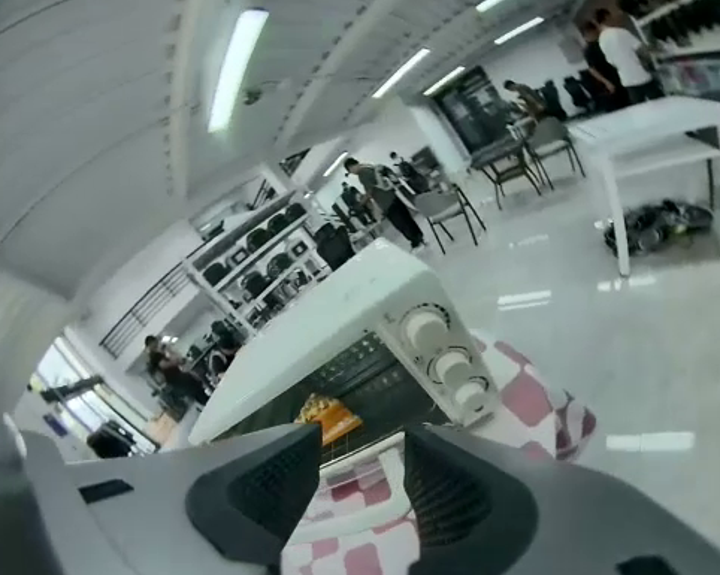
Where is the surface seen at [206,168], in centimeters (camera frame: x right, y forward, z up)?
(-215.9, 268.5, 174.4)

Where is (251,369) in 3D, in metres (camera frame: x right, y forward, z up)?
(-0.165, 0.307, -0.122)

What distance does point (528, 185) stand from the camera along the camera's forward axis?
105.46 inches

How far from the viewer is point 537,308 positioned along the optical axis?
3.904 ft

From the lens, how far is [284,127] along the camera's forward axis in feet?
10.872

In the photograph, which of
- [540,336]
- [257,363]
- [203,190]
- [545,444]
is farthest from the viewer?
[203,190]

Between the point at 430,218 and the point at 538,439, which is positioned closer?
the point at 538,439

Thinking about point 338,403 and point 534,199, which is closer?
point 338,403

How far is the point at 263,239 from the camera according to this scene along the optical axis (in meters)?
2.748

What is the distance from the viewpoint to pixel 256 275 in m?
2.600

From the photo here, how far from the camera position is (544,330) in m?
1.038

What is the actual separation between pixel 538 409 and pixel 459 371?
0.553 ft

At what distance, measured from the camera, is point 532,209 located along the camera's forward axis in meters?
2.115

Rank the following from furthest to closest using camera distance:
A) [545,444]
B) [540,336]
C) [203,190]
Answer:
1. [203,190]
2. [540,336]
3. [545,444]

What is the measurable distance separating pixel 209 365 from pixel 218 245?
1.450 m

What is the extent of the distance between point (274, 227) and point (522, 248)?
2.848 metres

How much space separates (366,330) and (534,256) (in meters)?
1.981

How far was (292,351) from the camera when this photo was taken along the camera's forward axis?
250mm

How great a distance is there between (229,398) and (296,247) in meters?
3.042

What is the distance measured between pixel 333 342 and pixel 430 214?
243.6cm

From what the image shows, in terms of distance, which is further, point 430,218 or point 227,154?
point 227,154

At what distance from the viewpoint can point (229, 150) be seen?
2752 millimetres

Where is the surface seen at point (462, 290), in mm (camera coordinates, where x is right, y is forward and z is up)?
(911, 1894, -16)
